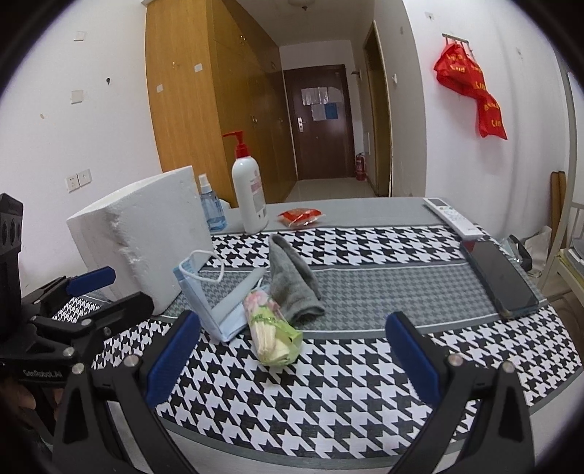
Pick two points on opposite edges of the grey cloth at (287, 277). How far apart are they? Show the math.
Actual span ≈ 9.1 cm
Endpoints: (268, 248), (314, 319)
Span in the image = √((314 - 268)² + (319 - 248)²) = 85 px
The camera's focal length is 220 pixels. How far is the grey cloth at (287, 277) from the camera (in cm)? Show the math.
Distance from the camera = focal length · actual span / span in the image = 220 · 9.1 / 85 = 23.6 cm
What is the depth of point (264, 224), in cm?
44.3
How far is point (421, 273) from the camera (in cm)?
26.1
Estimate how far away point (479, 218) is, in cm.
113.3
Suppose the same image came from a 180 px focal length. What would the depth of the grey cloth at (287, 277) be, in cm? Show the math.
Distance from the camera = focal length · actual span / span in the image = 180 · 9.1 / 85 = 19.3 cm
